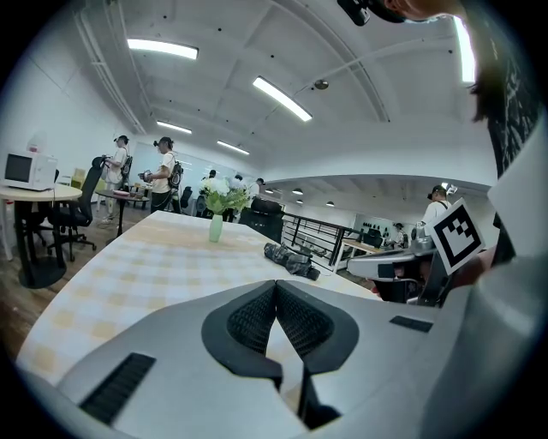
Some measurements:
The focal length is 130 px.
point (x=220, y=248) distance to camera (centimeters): 53
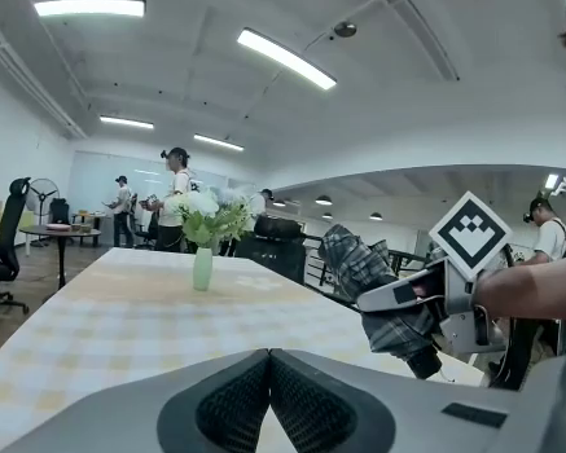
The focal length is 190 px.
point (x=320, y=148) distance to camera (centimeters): 488
